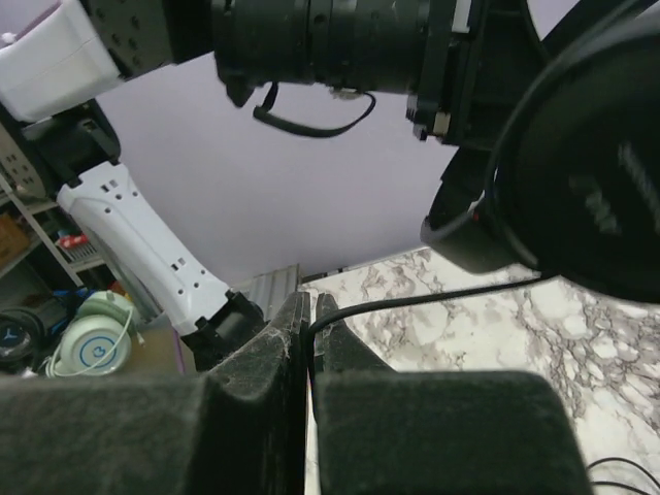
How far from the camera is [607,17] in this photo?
0.18m

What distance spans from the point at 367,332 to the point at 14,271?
2.51 metres

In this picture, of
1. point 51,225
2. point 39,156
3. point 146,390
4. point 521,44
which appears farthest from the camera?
point 51,225

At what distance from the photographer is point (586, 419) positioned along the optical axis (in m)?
0.03

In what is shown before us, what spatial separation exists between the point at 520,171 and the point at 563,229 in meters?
0.02

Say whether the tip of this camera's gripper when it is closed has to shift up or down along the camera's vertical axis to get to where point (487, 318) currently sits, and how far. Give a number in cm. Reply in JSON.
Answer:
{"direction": "down", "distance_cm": 6.8}

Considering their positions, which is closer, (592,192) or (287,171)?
(592,192)

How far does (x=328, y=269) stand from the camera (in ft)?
2.57

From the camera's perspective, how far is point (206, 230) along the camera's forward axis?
738mm

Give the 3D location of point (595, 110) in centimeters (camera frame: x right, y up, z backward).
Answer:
(6.1, 3.3, -9.3)

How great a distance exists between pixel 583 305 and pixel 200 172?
0.60 metres

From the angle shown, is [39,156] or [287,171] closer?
[39,156]

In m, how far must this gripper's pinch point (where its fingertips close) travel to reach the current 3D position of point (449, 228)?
0.06

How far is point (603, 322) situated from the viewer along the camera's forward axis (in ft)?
1.50

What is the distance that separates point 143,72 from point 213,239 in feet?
1.73

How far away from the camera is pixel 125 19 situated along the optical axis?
0.720ft

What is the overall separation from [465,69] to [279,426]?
0.18m

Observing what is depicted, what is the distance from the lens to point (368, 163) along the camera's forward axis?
0.68 meters

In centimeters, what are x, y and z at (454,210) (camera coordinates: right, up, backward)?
(6.3, 2.1, -21.2)

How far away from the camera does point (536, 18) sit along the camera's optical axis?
57.8 cm

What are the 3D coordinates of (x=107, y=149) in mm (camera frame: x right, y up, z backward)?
(-233, 105, -414)

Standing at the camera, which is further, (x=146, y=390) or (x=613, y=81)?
(x=613, y=81)

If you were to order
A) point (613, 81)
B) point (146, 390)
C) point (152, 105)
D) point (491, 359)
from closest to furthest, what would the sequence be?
point (146, 390) < point (613, 81) < point (491, 359) < point (152, 105)

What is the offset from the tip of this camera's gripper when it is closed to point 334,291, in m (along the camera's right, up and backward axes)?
(0.008, -0.049, -0.528)

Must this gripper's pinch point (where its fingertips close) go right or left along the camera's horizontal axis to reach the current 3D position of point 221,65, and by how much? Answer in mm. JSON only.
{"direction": "left", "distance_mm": 53}

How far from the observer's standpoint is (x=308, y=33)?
0.19 m

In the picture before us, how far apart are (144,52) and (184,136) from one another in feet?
1.47
